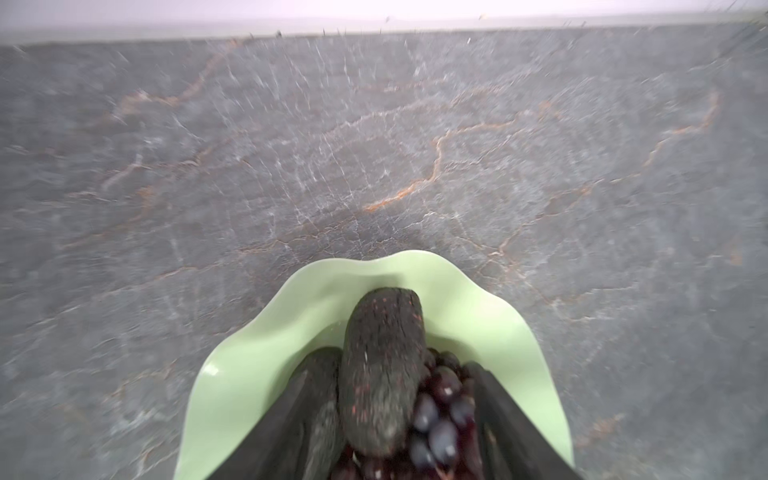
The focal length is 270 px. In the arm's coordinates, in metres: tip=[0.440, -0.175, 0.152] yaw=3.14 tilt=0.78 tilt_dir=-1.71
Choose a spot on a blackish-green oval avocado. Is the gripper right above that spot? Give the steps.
Blackish-green oval avocado: at (385, 344)
Going straight down, the gripper lands at: (371, 369)
Error right in the image ≈ 0.007 m
Error up in the image ≈ 0.012 m
Image right, in the arm's axes = (cos(yaw), sin(yaw)) = (cos(3.14), sin(3.14)) = (-1.000, 0.002)
Image up, in the arm's axes = (-sin(yaw), cos(yaw)) = (-0.002, -1.000)
Move = error right × image right + error up × image up = 0.007 × (-1.000, 0.002) + 0.012 × (-0.002, -1.000) = (-0.007, -0.012) m
New position = tip + move = (0.440, -0.175) + (-0.007, -0.012) = (0.433, -0.187) m
Distance to move = √((-0.007)² + (-0.012)²) = 0.014 m
Lined up (within 0.02 m)? 0.014 < 0.02, so yes
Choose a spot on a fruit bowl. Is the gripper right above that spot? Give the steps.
Fruit bowl: at (473, 325)
Going straight down, the gripper lands at: (371, 369)
Error right in the image ≈ 0.077 m
Error up in the image ≈ 0.021 m
Image right, in the arm's axes = (cos(yaw), sin(yaw)) = (cos(3.14), sin(3.14)) = (-1.000, 0.002)
Image up, in the arm's axes = (-sin(yaw), cos(yaw)) = (-0.002, -1.000)
Move = error right × image right + error up × image up = 0.077 × (-1.000, 0.002) + 0.021 × (-0.002, -1.000) = (-0.077, -0.021) m
New position = tip + move = (0.440, -0.175) + (-0.077, -0.021) = (0.363, -0.196) m
Distance to move = √((-0.077)² + (-0.021)²) = 0.080 m
Lined up (within 0.02 m)? 0.080 ≥ 0.02, so no
